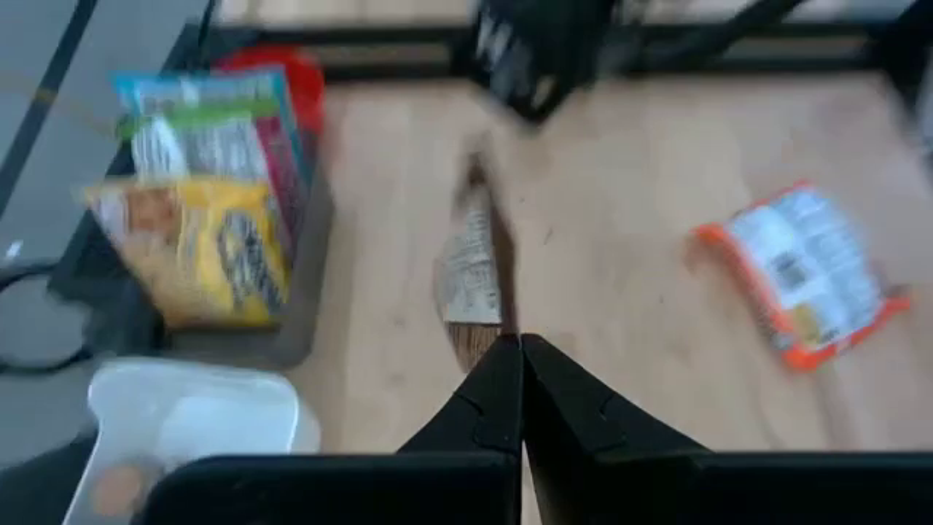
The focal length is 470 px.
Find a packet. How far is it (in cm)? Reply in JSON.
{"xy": [789, 242], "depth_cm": 39.0}
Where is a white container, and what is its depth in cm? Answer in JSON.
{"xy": [182, 413], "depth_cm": 36.4}
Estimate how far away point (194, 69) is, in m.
0.481
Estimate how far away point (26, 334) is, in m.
1.268
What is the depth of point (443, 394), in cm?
37.5
